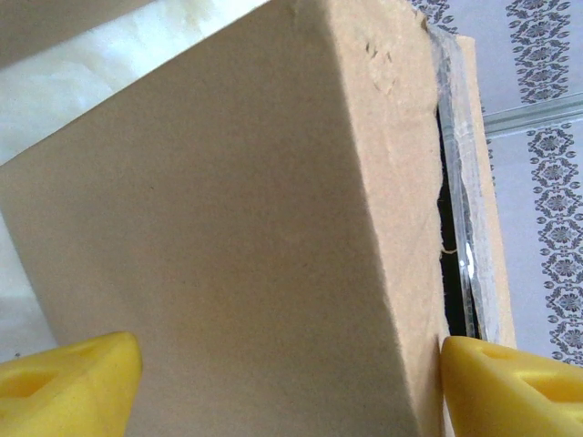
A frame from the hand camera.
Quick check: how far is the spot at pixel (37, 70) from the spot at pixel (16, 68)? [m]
0.008 meters.
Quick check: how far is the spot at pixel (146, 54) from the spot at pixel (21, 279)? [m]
0.143 meters.
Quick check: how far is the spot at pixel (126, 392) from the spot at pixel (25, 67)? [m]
0.156 meters.
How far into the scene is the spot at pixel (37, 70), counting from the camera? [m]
0.165 meters.
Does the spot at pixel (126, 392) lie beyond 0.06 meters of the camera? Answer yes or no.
Yes.
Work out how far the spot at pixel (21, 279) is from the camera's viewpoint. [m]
0.153 meters.
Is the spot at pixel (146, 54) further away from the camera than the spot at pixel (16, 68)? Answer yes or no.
Yes.
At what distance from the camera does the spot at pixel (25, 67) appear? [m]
0.162 meters.
